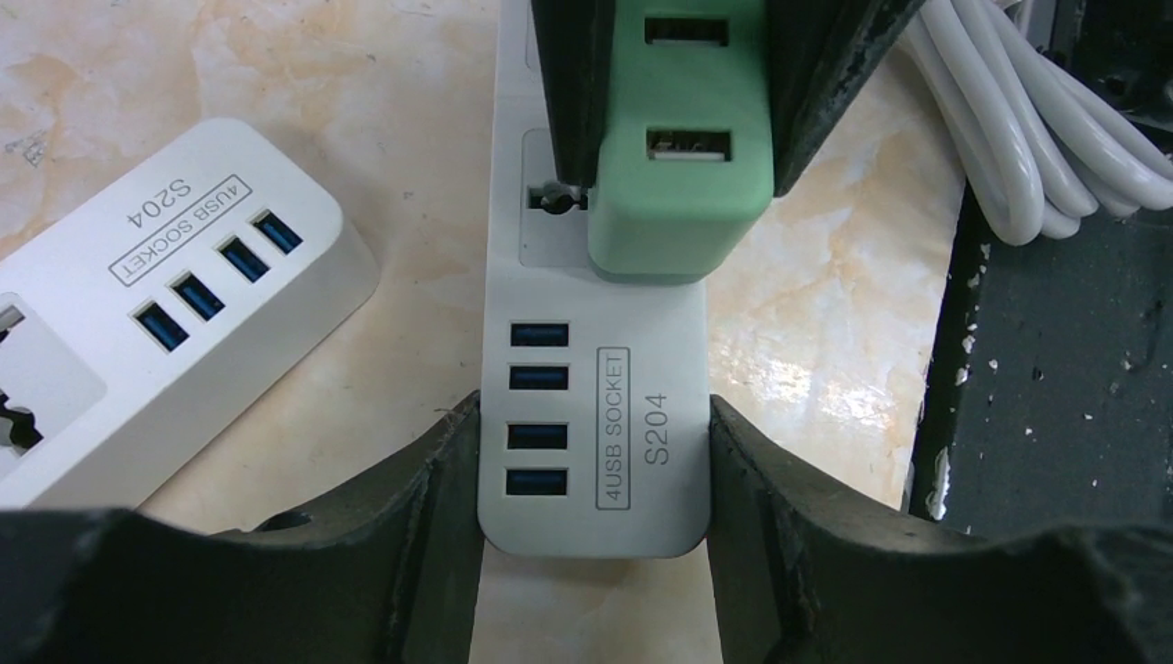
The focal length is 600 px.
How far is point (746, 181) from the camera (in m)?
0.085
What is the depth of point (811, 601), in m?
0.071
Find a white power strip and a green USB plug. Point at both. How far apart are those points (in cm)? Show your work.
White power strip: at (181, 289), depth ≈ 13.2 cm
Green USB plug: at (682, 194), depth ≈ 8.5 cm
Gap across the image ≈ 10.5 cm
Depth gap = 13.2 - 8.5 = 4.7 cm
Straight-line distance = √(gap across the image² + depth gap²) = √(10.5² + 4.7²) = 11.5 cm
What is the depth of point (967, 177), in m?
0.179
